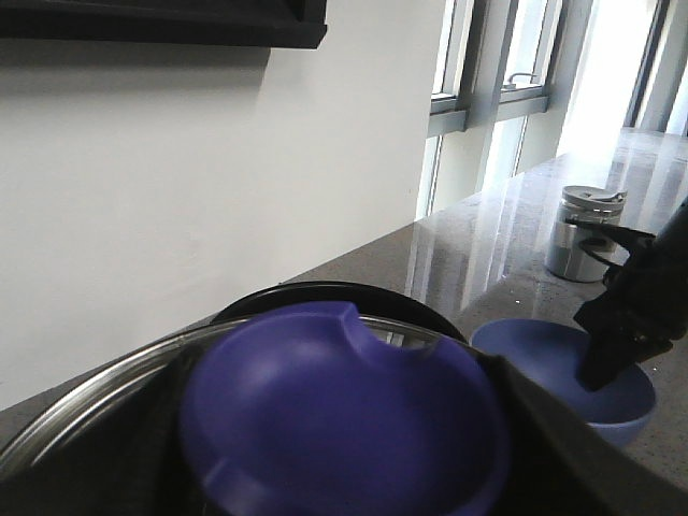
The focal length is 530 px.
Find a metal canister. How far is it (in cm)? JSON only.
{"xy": [584, 203], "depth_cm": 75.2}
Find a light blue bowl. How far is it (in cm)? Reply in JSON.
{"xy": [545, 349], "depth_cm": 52.9}
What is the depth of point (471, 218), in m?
0.978
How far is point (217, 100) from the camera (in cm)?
51.8
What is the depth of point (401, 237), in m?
0.867
